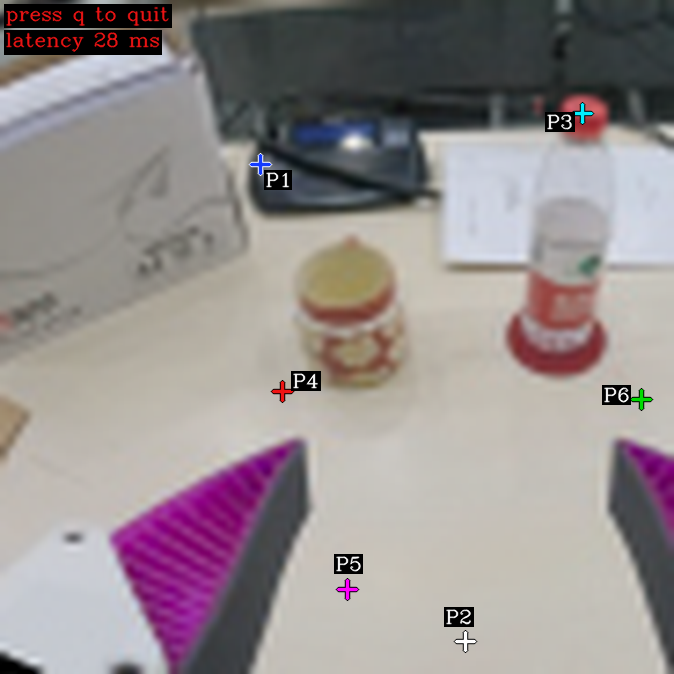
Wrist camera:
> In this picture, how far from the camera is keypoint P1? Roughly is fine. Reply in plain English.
I'd say 75 centimeters.
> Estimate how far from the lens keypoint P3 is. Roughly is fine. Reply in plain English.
Close to 38 centimeters.
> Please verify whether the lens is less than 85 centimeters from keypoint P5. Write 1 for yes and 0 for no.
1
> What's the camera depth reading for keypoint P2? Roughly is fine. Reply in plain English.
Keypoint P2 sits about 39 centimeters away.
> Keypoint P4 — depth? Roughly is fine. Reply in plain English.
55 centimeters.
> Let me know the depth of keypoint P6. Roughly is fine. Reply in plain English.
49 centimeters from the camera.
